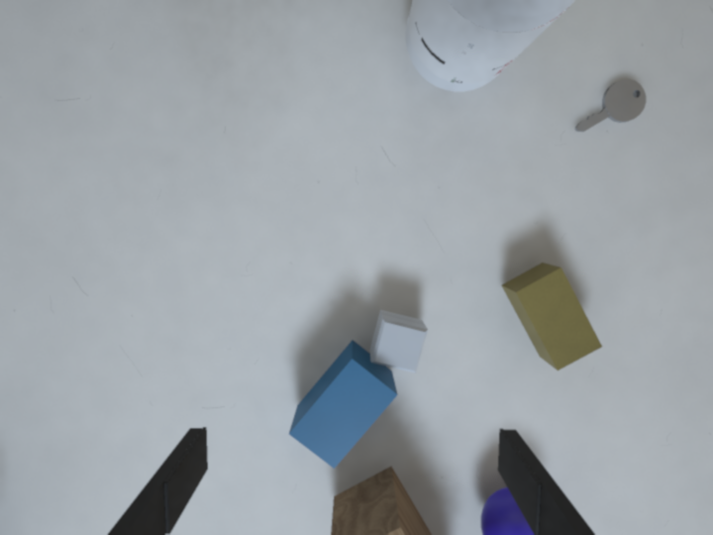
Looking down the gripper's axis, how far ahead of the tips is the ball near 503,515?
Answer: roughly 9.2 centimeters
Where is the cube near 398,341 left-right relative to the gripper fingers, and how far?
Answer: right: 2.3 centimeters
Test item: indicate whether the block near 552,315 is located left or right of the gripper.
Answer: right
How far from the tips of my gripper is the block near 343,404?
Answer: roughly 8.9 centimeters
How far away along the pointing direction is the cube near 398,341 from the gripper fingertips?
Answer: roughly 9.6 centimeters
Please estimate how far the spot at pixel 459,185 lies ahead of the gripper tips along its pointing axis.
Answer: roughly 12.0 centimeters
